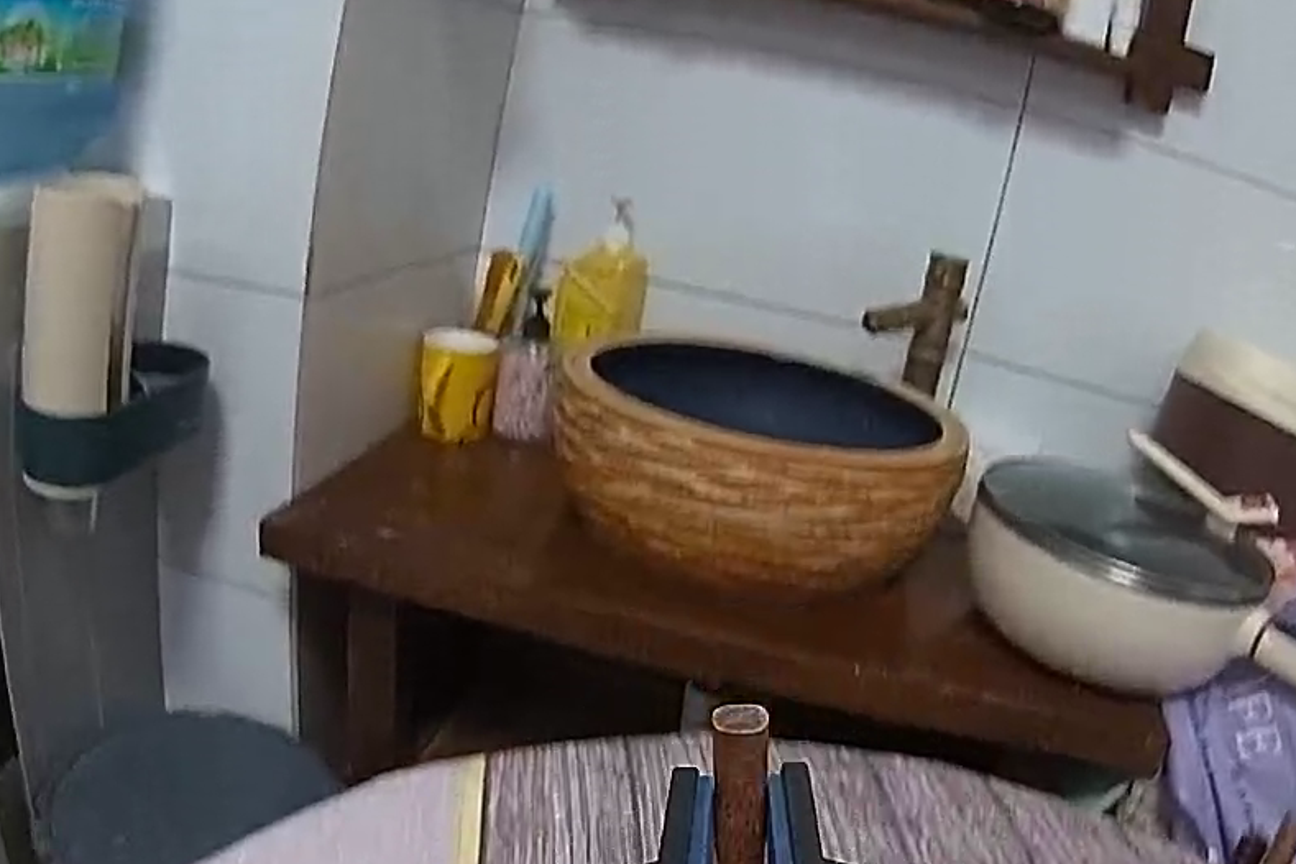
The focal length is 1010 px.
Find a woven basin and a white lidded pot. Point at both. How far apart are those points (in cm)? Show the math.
Woven basin: at (762, 467), depth ≈ 76.6 cm
White lidded pot: at (1124, 582), depth ≈ 74.2 cm
Difference in the image plane ≈ 29.3 cm
Depth difference = 76.6 - 74.2 = 2.4 cm
Straight-line distance = √(difference in the image plane² + depth difference²) = √(29.3² + 2.4²) = 29.4 cm
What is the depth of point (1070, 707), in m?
0.79
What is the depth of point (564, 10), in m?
1.05
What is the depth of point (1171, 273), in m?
1.08
